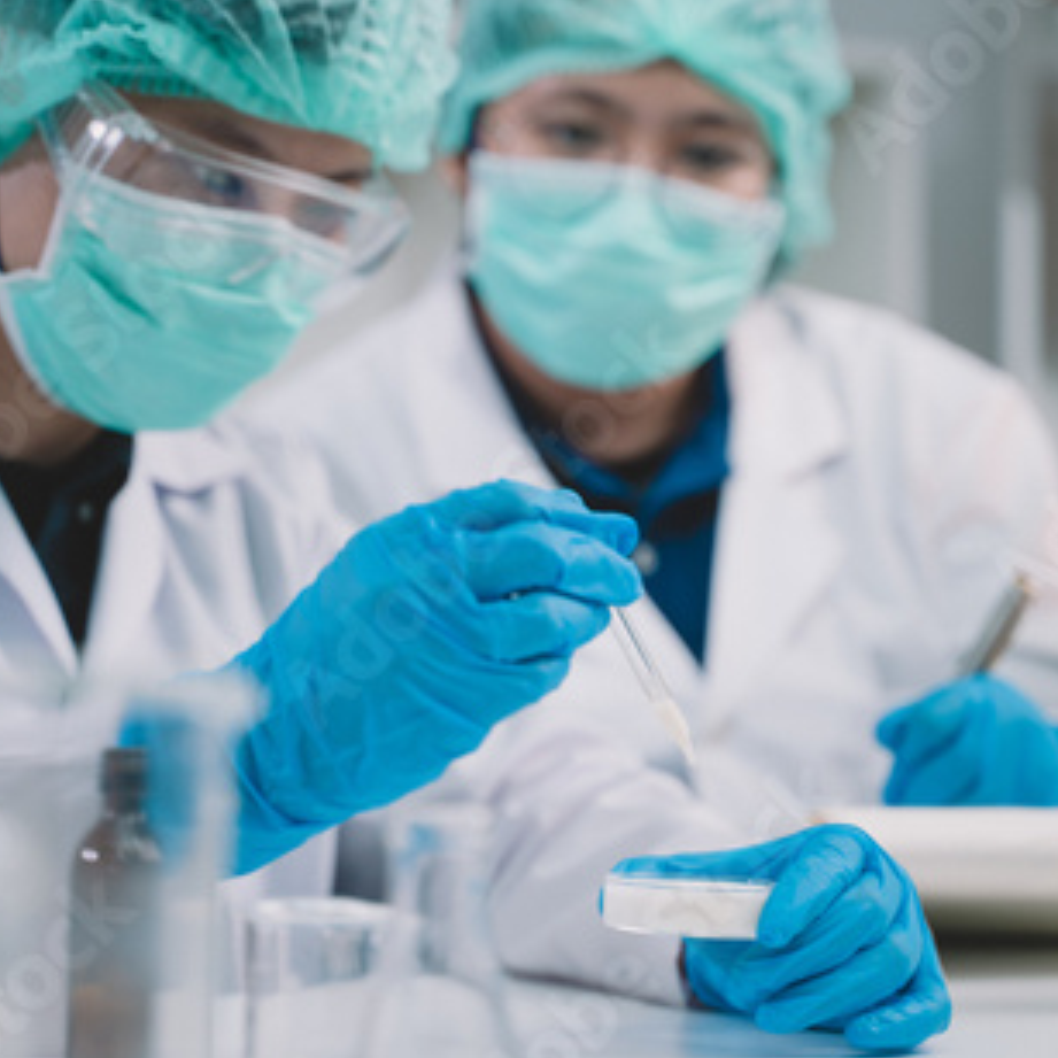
The real-world distance between the blue nitrile glove located at (422, 653) and the plastic transfer pipette located at (653, 684) is approximately 8cm.
The surgical face mask located at (174, 273) lies at roughly 103cm from the camera.
The distance between the camera and the spot at pixel (56, 280) comes out to 102cm.
In camera coordinates, the plastic transfer pipette located at (653, 684) has a depth of 94cm.
Of the blue nitrile glove located at (422, 653) and the white lab coat located at (797, 560), the more remote from the camera is the white lab coat.
